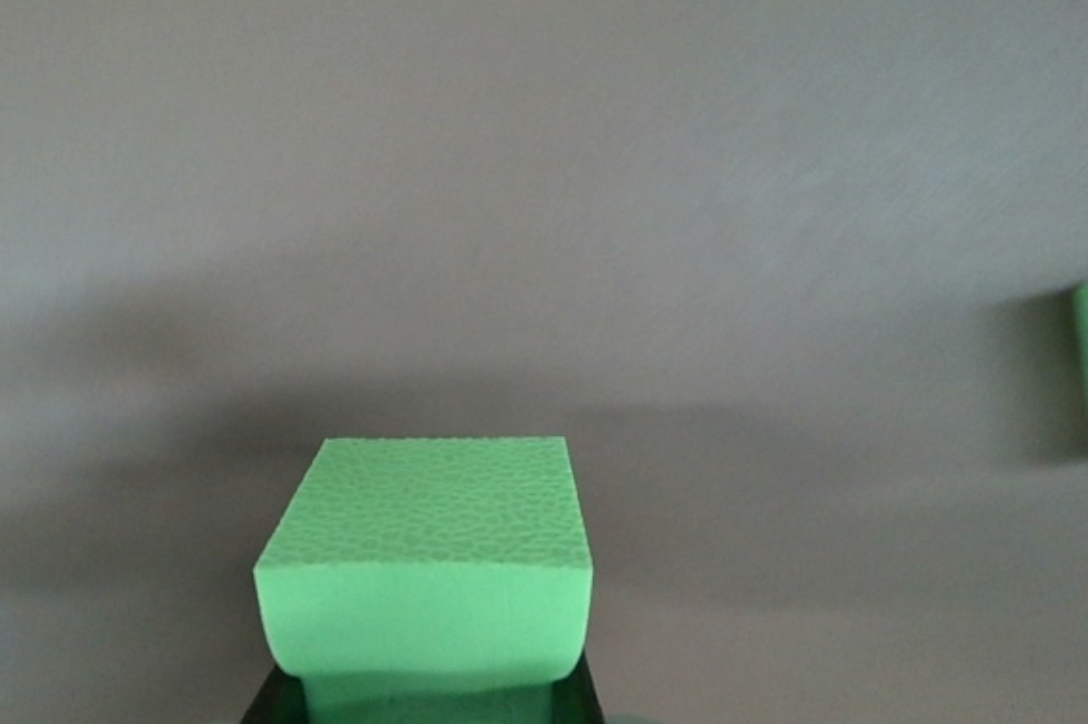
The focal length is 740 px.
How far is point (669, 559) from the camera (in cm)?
27.7
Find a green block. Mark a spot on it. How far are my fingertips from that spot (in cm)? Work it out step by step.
Where the fingertips would meet: pixel (434, 675), depth ≈ 16.4 cm
Green block: pixel (425, 566), depth ≈ 12.7 cm
Forward = object depth − fingertip depth = 12.7 − 16.4 = -3.7 cm
Right of the fingertips ≈ 0.1 cm
Down from the fingertips ≈ -3.2 cm
Distance = √(forward² + right² + down²) = √((-3.7)² + 0.1² + (-3.2)²) = 4.9 cm
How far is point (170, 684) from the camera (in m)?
0.32
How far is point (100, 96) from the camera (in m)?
0.28
